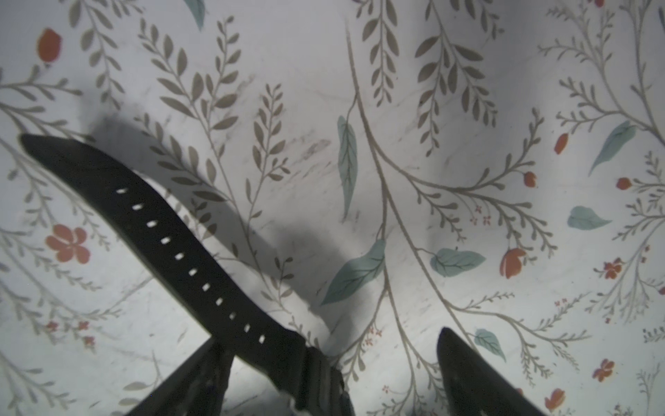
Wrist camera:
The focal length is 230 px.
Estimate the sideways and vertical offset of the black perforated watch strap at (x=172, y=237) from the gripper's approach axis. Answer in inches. 2.3in left, 1.6in up
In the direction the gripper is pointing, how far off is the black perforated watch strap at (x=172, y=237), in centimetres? 0.8cm
